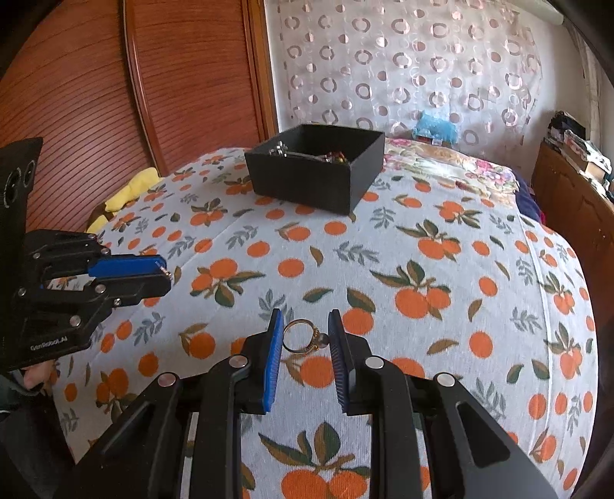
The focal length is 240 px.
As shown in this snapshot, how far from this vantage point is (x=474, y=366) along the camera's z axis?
114 mm

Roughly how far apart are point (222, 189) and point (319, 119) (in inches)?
80.51

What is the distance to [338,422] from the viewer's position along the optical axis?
0.354 feet

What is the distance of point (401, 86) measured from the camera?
1.408m

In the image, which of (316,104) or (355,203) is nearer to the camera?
(355,203)

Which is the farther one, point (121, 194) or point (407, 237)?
point (121, 194)

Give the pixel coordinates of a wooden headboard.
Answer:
[153, 77]

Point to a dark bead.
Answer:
[322,340]

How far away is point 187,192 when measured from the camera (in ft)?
1.046

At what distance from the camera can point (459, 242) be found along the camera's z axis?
19.3 centimetres

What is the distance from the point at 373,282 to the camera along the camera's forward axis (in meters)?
0.173

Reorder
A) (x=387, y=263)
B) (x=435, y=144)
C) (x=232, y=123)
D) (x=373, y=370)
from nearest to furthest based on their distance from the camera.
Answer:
(x=373, y=370) → (x=387, y=263) → (x=232, y=123) → (x=435, y=144)

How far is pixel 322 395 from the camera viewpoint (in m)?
0.120

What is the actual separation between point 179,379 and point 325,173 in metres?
0.198

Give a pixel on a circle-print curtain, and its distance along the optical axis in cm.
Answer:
(403, 69), 129.3 cm

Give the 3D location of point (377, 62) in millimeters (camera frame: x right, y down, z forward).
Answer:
(572, -1575, 1337)

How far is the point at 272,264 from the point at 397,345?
117mm

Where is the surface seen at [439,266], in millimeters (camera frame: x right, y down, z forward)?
(113, 6, 176)

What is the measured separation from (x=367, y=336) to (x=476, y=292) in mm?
101

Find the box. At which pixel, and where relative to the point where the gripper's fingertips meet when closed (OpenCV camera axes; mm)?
(307, 184), offset (0, -111, 100)

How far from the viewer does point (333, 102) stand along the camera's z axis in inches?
69.28
